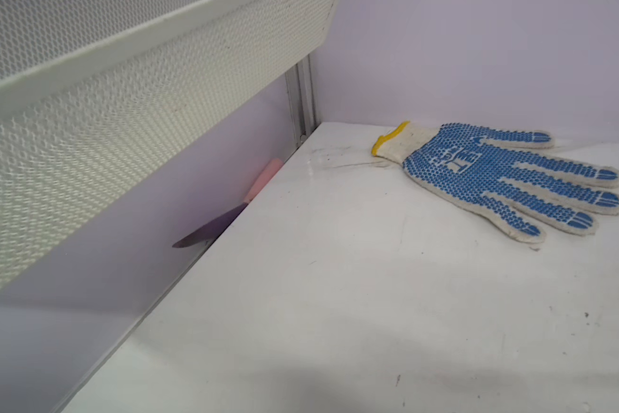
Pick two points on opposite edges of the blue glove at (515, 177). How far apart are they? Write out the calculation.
Physical span ≈ 20.0 cm
Edge pixels: (417, 126), (595, 220)
Span in the image = √((595 − 417)² + (220 − 126)²) = 201 px
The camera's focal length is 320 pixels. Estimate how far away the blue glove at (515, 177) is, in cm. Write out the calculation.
Distance = focal length × physical span / span in the image = 320 × 20.0 / 201 = 31.8 cm
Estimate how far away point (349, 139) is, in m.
0.422
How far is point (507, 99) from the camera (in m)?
0.369
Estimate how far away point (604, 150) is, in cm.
31.4
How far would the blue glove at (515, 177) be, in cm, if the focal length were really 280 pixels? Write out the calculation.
Distance = focal length × physical span / span in the image = 280 × 20.0 / 201 = 27.9 cm
